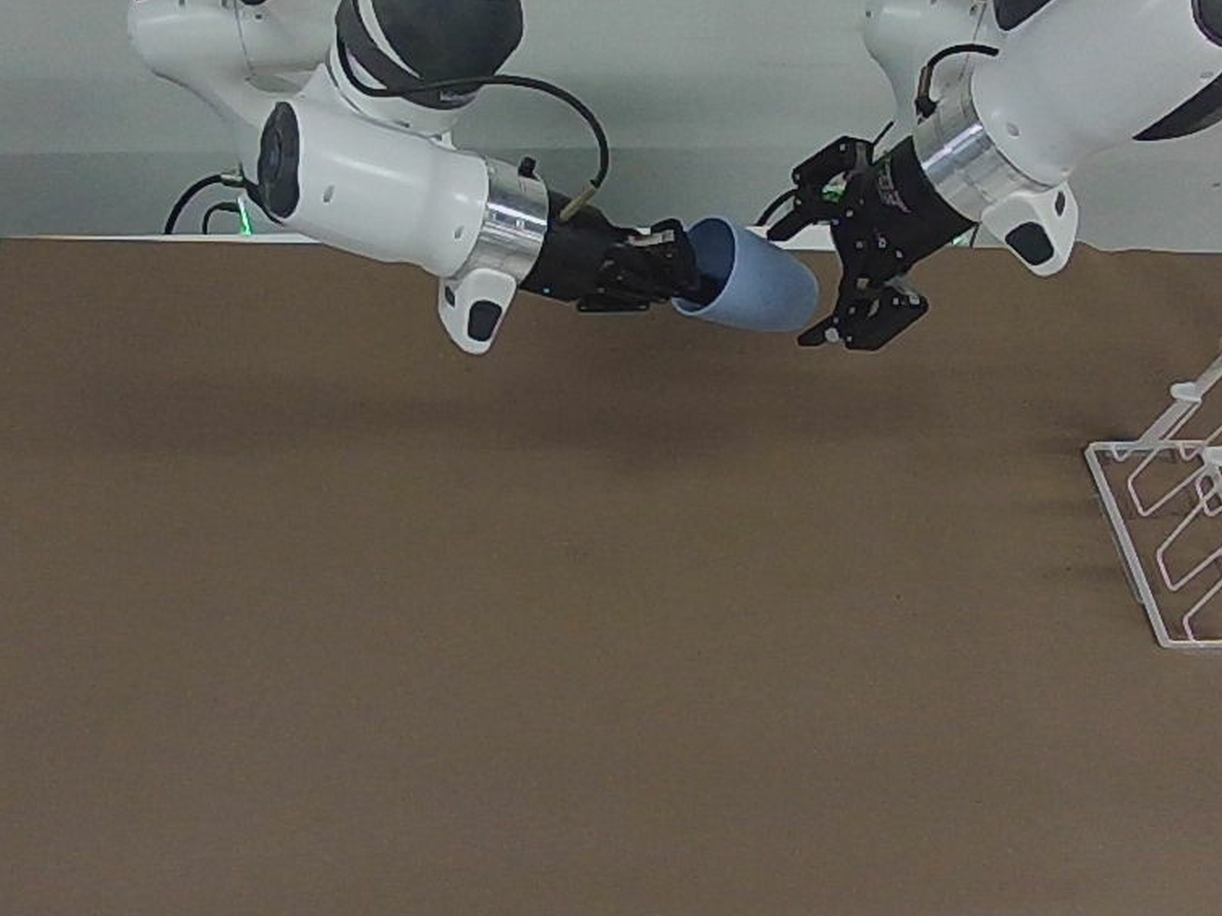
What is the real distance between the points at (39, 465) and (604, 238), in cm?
69.3
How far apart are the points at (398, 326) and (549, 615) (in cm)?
41.3
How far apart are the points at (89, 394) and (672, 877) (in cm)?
79.0
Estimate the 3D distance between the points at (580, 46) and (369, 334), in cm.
82.9
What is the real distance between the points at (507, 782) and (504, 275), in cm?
44.5
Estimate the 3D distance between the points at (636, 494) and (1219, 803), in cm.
58.4
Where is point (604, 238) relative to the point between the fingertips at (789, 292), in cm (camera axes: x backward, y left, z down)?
6.6, 14.5, -2.8
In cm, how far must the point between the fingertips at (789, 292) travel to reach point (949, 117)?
20.1
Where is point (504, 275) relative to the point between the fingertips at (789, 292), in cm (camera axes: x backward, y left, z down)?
9.7, 21.3, 0.3
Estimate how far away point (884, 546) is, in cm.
99.9
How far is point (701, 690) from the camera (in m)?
0.912
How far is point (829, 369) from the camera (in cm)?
113.7
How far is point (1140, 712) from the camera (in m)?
0.903
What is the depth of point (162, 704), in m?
0.893
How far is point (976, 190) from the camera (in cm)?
60.8
